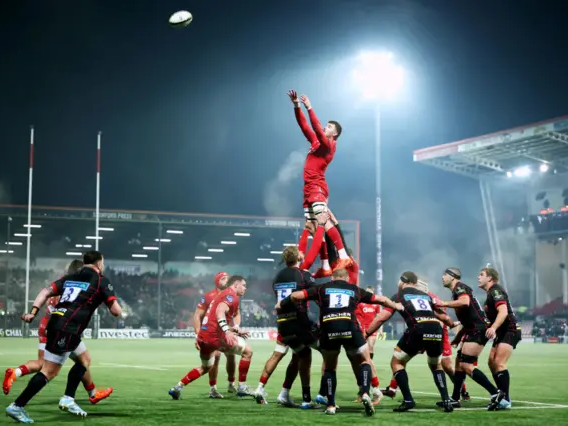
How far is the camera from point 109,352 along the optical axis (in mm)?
34875

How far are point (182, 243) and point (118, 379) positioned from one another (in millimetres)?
54797

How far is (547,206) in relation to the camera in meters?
64.5

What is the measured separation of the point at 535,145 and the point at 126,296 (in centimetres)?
3577

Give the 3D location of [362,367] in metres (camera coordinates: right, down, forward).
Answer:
(1.20, 2.36, 12.33)

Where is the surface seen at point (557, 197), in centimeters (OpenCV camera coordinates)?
(2175, -123, 6403)

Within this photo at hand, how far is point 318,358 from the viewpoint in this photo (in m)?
32.1

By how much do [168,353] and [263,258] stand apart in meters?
40.8

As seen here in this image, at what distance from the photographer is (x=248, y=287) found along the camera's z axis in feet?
245

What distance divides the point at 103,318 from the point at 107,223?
770 centimetres

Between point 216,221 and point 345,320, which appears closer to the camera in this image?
point 345,320

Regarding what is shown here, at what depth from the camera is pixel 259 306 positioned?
240 ft

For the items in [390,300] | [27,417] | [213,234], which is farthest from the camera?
[213,234]

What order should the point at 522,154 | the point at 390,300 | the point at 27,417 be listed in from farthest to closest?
the point at 522,154 > the point at 390,300 > the point at 27,417

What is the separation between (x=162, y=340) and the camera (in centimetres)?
5652

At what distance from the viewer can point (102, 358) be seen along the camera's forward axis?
2961cm

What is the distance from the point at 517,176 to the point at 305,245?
54.9 metres

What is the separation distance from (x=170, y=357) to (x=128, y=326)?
36755 mm

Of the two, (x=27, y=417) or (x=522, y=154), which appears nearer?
(x=27, y=417)

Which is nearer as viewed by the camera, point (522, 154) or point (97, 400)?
point (97, 400)

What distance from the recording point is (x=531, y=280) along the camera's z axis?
66.3 meters

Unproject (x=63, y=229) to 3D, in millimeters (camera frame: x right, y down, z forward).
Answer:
(-18484, 1384, 68181)

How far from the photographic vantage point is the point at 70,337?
11.7 metres
